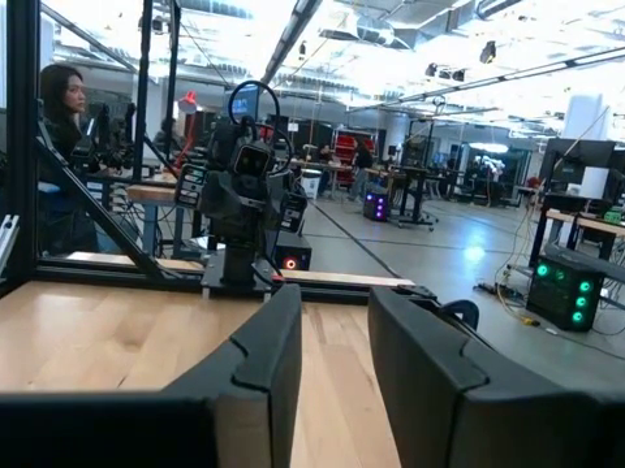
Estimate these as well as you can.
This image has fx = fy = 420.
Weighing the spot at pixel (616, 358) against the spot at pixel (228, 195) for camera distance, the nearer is the spot at pixel (228, 195).
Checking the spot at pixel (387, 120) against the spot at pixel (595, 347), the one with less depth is the spot at pixel (595, 347).
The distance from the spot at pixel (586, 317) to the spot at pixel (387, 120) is 3.5 m.
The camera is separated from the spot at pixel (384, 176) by 5.8 m.
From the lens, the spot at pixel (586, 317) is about 3.3 m away.
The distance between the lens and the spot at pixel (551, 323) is 3.4 m.
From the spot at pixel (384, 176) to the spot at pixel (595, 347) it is 3.4 m.
